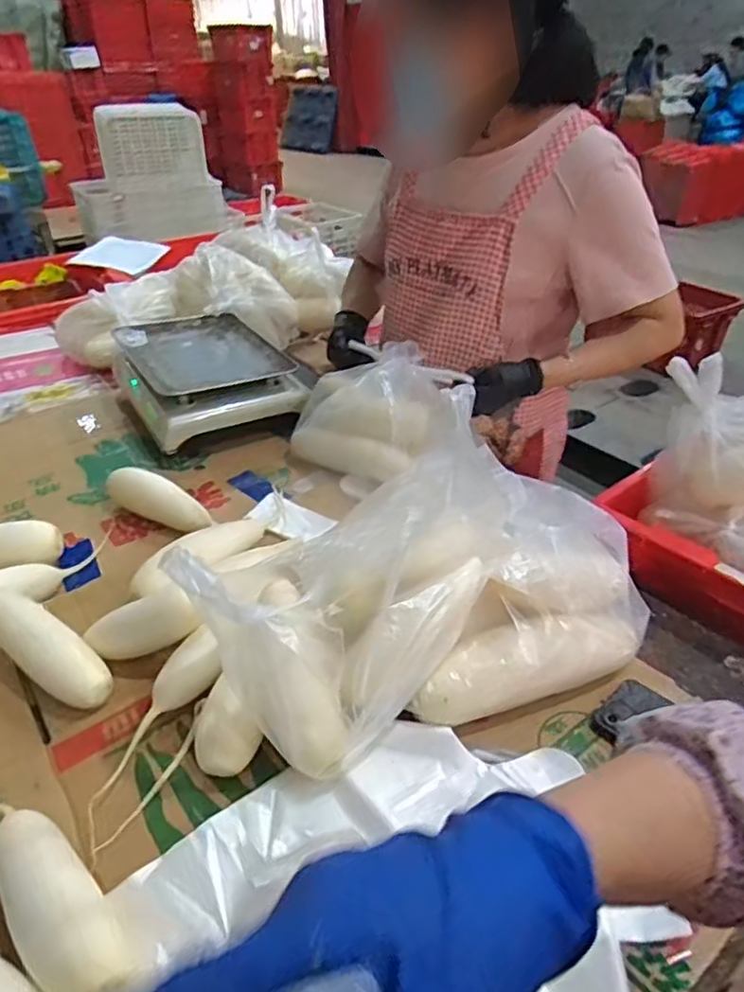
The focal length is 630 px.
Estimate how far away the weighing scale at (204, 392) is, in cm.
111.7
